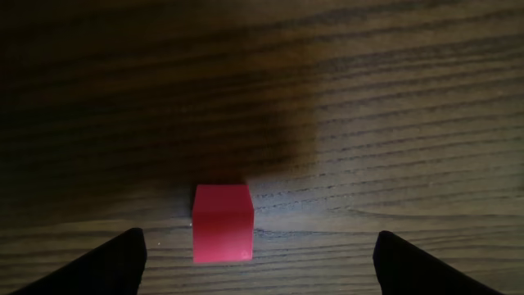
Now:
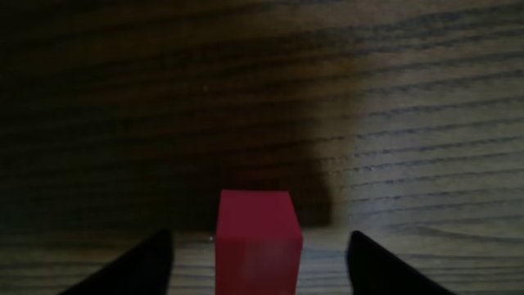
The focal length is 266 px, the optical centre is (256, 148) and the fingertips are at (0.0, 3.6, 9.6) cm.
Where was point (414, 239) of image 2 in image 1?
[347, 220]
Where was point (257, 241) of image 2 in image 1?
[222, 213]
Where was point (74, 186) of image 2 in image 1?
[83, 185]
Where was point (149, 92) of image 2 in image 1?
[143, 113]
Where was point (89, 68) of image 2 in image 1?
[100, 98]
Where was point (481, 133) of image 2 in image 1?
[382, 137]
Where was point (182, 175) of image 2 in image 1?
[168, 174]
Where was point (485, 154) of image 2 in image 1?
[388, 152]
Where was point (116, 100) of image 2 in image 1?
[119, 120]
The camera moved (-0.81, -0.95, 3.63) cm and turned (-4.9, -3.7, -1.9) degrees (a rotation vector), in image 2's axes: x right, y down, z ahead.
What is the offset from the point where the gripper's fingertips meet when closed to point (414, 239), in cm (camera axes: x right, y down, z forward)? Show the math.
In image 1: (347, 220)
Lens distortion: small
Without the rotation = (347, 220) rotated by (4.9, 3.7, 1.9) degrees = (363, 201)
Disparity in x = 363 - 414 = -51 px
Pixels from centre = 363 - 256 = 107 px
Depth = (focal length · move right - pixels from centre · move ahead) / disparity = (266 · (-0.81) - 107 · 3.63) / (-51) = (-215.46 - 388.41) / (-51) = -603.87 / (-51) = 11.8 cm
Right of the camera = (x - centre x) · depth / focal length = (414 - 256) · 11.8 / 266 = 7.0 cm
Down from the camera = (y - centre y) · depth / focal length = (239 - 148) · 11.8 / 266 = 4.0 cm
From the fingertips = (right, down, depth) - fingertips = (7.0, 4.0, 11.8) - (0.0, 3.6, 9.6) = (7.0, 0.4, 2.2) cm
Between the fingers? no
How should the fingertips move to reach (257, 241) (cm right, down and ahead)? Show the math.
In image 1: (222, 213)
Lens distortion: small
Without the rotation = (222, 213) rotated by (4.9, 3.7, 1.9) degrees = (238, 188)
Disparity in y = 188 - 241 = -53 px
Pixels from centre = 188 - 148 = 40 px
Depth = (focal length · move down - pixels from centre · move ahead) / disparity = (266 · (-0.95) - 40 · 3.63) / (-53) = (-252.7 - 145.2) / (-53) = -397.9 / (-53) = 7.5 cm
Right of the camera = (x - centre x) · depth / focal length = (257 - 256) · 7.5 / 266 = 0.0 cm
Down from the camera = (y - centre y) · depth / focal length = (241 - 148) · 7.5 / 266 = 2.6 cm
From the fingertips = (right, down, depth) - fingertips = (0.0, 2.6, 7.5) - (0.0, 3.6, 9.6) = (0.0, -1.0, -2.1) cm
Between the fingers? maybe
